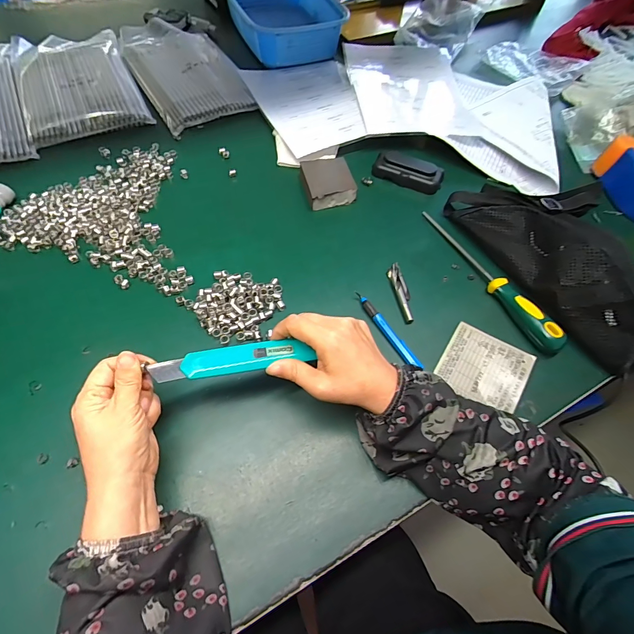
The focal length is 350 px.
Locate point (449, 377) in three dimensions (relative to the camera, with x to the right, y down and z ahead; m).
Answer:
(0.148, 0.068, 0.390)

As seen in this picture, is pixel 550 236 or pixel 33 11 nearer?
pixel 550 236

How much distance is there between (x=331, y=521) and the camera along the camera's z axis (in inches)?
12.36

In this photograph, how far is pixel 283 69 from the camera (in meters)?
0.740

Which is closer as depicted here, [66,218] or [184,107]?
[66,218]

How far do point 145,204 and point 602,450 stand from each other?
4.246 ft

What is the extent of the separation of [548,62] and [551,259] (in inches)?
26.70

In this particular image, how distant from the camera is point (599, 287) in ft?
1.281

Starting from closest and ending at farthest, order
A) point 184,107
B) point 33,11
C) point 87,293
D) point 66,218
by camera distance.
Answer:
point 87,293
point 66,218
point 184,107
point 33,11

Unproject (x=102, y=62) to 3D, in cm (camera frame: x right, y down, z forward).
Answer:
(-40.1, -47.4, 65.0)

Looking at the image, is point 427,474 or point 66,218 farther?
point 66,218

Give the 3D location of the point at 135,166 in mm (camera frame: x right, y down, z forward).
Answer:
(-276, -228, 530)

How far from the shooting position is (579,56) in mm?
776

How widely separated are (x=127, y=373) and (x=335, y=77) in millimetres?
703

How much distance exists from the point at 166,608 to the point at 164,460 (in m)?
0.114

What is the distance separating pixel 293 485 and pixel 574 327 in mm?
364

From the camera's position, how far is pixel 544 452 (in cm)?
29.1

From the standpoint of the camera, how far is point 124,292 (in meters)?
0.422

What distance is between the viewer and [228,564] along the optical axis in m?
0.295

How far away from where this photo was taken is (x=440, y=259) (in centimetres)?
48.2

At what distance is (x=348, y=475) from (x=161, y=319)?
0.271m

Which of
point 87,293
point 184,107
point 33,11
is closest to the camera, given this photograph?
point 87,293

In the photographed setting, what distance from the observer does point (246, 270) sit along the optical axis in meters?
0.452
